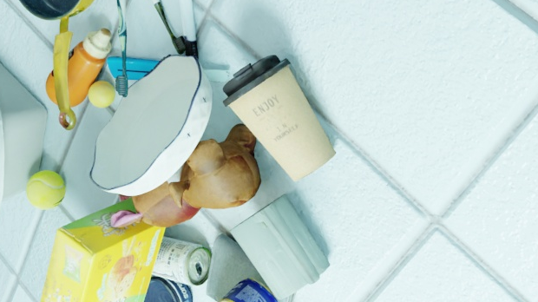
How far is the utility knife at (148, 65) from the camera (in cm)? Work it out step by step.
Edge pixels: (106, 67), (231, 76)
Physical size across the view: about 17.3 cm
Size in pixels = sqrt((231 - 106)^2 + (76 - 67)^2) = 125 px
Focal length: about 800 px
Distance from the camera = focal length * physical size / size in pixels = 800 * 17.3 / 125 = 110.7 cm
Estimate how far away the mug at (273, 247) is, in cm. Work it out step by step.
Edge pixels: (256, 212), (306, 285)
Physical size across the view: about 10.8 cm
Size in pixels = sqrt((306 - 256)^2 + (285 - 212)^2) = 88 px
Distance from the camera = focal length * physical size / size in pixels = 800 * 10.8 / 88 = 98.2 cm
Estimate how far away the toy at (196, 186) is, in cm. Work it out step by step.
Edge pixels: (111, 225), (254, 156)
Physical size across the view: about 20.5 cm
Size in pixels = sqrt((254 - 111)^2 + (225 - 156)^2) = 159 px
Distance from the camera = focal length * physical size / size in pixels = 800 * 20.5 / 159 = 103.1 cm
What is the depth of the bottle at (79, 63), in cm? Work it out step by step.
Edge pixels: (101, 28), (56, 104)
Physical size across the view: about 13.2 cm
Size in pixels = sqrt((101 - 56)^2 + (104 - 28)^2) = 88 px
Distance from the camera = focal length * physical size / size in pixels = 800 * 13.2 / 88 = 120.0 cm
